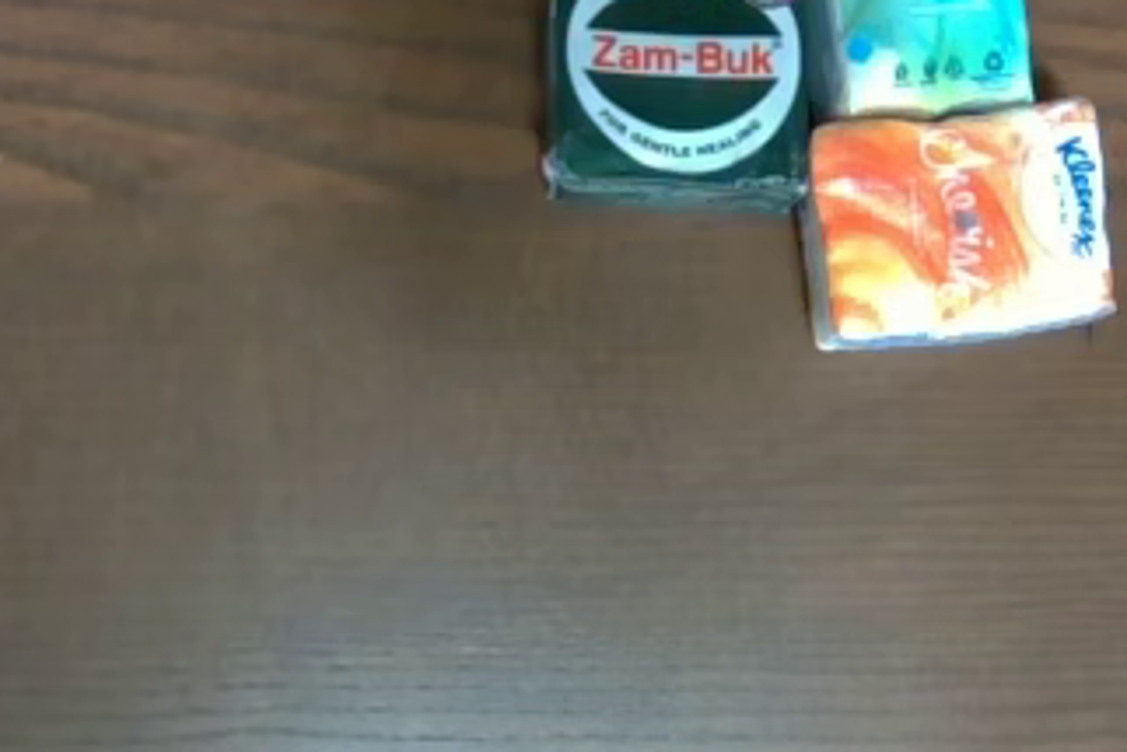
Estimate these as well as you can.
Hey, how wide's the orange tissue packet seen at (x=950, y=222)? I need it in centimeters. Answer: 7.3 cm.
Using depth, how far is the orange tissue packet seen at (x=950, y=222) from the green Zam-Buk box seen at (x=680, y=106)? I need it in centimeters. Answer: 7.0 cm.
